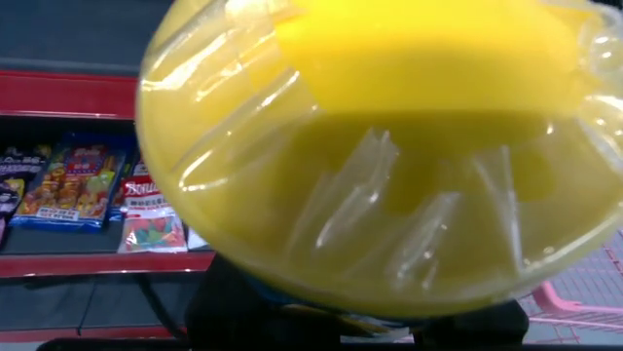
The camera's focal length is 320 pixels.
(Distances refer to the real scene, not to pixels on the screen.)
range point (78, 61) to point (89, 68): 0.015 m
distance between point (24, 130) and point (189, 290): 0.578 m
depth of point (18, 21): 0.332 m
direct distance point (78, 175)–point (18, 21): 0.412 m
